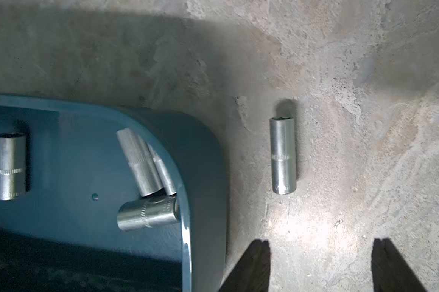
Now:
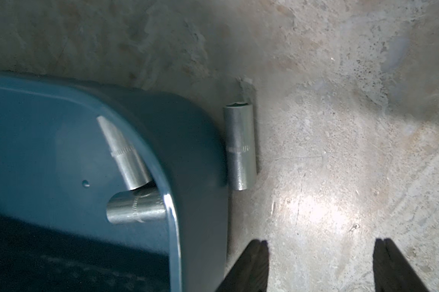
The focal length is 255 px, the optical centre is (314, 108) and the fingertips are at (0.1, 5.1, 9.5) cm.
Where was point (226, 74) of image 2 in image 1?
[224, 94]
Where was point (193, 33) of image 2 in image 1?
[195, 59]
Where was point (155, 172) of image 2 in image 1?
[173, 178]
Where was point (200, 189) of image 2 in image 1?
[205, 194]
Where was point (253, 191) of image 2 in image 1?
[248, 195]
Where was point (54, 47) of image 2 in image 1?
[71, 75]
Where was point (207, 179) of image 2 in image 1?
[211, 186]
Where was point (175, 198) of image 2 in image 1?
[188, 202]
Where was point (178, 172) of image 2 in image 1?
[189, 178]
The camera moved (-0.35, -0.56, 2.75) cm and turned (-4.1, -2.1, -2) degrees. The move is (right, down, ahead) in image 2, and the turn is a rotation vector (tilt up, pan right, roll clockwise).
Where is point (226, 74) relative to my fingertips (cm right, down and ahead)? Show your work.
Same point in image 1: (224, 94)
Lens distortion: small
With the camera's turn undone = (224, 94) rotated by (4.1, 2.1, 2) degrees = (235, 73)
Disparity in x = 235 − 226 = 9 px, too small to triangulate
Depth by eye ≈ 15.1 cm
Right of the camera ≈ -5.2 cm
Down from the camera ≈ -1.8 cm
From the fingertips = (right, down, depth) − fingertips = (-5.2, -1.8, 15.1) − (0.1, 5.1, 9.5) = (-5.3, -6.9, 5.6) cm
Would the fingertips close on that exact spot? no
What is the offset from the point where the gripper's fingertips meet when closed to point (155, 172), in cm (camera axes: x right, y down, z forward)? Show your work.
Same point in image 1: (173, 178)
Lens distortion: small
With the camera's turn undone = (173, 178) rotated by (4.1, 2.1, 2) degrees = (185, 153)
Disparity in x = 185 − 155 = 30 px
Pixels from centre = 185 − 314 = -129 px
Depth = (focal length × move right − pixels from centre × move ahead) / disparity = (255 × (-0.35) − (-129) × 2.75) / 30 = (-89.25 − (-354.75)) / 30 = 265.5 / 30 = 8.8 cm
Right of the camera = (x − centre x) × depth / focal length = (155 − 314) × 8.8 / 255 = -5.5 cm
Down from the camera = (y − centre y) × depth / focal length = (172 − 108) × 8.8 / 255 = 2.2 cm
From the fingertips = (right, down, depth) − fingertips = (-5.5, 2.2, 8.8) − (0.1, 5.1, 9.5) = (-5.6, -2.9, -0.7) cm
Would the fingertips close on that exact spot? no
